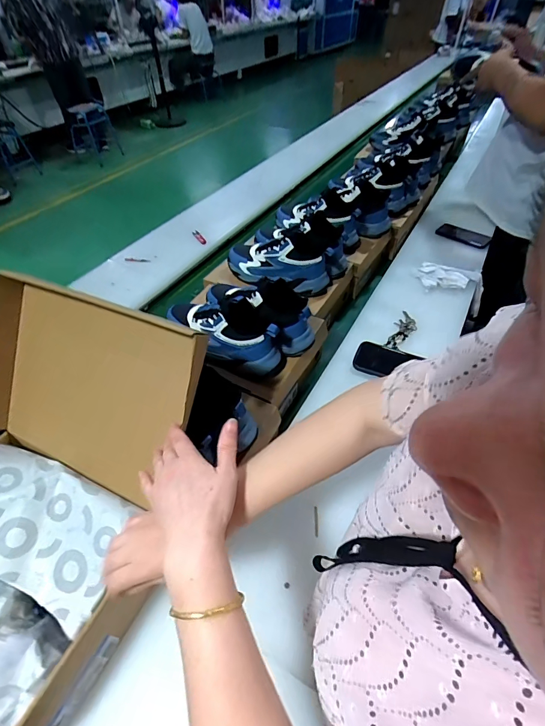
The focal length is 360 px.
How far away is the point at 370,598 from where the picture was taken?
0.25 meters

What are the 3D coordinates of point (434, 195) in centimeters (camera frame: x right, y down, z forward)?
(61.3, -63.1, 137.7)

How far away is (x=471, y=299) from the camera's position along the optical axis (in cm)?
102.7

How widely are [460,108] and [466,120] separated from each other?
14.1 centimetres

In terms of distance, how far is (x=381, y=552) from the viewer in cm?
29.2

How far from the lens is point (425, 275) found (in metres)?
1.04

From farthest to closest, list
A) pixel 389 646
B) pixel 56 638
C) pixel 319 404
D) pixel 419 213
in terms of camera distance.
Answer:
pixel 419 213 > pixel 319 404 > pixel 56 638 > pixel 389 646

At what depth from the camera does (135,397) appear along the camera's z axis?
0.58 meters

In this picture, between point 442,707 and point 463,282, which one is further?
point 463,282

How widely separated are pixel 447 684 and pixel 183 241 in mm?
1211

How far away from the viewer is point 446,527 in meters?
0.26

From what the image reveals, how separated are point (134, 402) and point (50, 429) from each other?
136mm

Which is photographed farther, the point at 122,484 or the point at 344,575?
the point at 122,484

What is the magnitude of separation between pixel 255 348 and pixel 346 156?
1492 millimetres

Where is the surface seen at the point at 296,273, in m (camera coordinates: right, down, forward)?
(0.056, -0.208, 0.847)

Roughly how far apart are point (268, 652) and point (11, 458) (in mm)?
444

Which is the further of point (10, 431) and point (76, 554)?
point (10, 431)

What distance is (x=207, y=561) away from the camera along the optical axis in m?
0.30

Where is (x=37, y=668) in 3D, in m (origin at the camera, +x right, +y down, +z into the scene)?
(-0.256, 0.333, 0.398)

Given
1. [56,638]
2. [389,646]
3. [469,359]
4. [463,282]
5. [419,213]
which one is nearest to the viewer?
[389,646]

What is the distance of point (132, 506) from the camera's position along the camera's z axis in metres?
0.49

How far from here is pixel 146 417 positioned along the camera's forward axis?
1.946ft

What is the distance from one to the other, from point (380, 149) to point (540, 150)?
27.08 inches
